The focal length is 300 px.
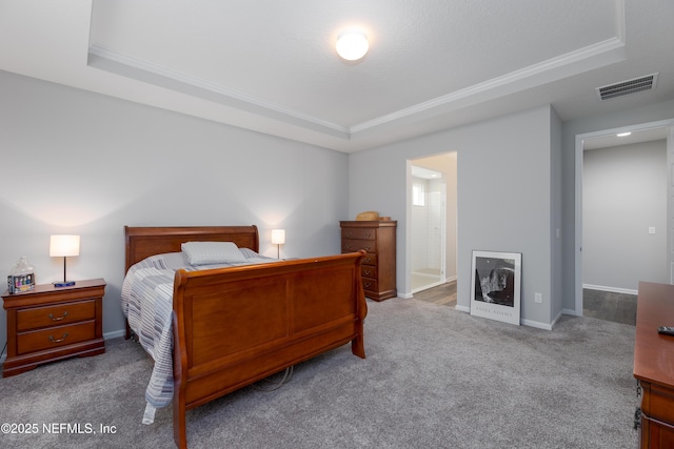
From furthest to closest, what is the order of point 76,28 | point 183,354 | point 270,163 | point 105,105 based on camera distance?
point 270,163 → point 105,105 → point 76,28 → point 183,354

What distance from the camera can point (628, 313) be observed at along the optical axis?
3.72 metres

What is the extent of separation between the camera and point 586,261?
200 inches

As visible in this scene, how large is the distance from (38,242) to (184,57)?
2.15 m

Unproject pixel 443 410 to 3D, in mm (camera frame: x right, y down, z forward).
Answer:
(671, 1170, 1874)

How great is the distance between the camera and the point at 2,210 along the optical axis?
2.57 meters

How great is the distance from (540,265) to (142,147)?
458 centimetres

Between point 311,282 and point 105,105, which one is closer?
point 311,282

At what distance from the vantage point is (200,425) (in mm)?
1742

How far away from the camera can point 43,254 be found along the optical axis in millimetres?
2748

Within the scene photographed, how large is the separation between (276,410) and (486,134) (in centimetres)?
370

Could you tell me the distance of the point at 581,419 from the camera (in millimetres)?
1778

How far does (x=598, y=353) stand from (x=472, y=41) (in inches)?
114

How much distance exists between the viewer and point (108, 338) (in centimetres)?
304

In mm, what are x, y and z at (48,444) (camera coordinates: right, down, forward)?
(-1533, 1172, 1589)

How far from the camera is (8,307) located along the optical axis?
229cm

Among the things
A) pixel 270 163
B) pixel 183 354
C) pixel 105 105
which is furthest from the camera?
pixel 270 163

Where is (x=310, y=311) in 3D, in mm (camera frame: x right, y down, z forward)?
(-203, 661, 2258)

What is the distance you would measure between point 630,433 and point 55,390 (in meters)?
3.62

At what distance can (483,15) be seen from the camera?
210 centimetres

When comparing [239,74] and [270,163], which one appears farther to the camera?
[270,163]

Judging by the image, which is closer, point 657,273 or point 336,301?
point 336,301

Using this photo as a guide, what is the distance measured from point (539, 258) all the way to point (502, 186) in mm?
910
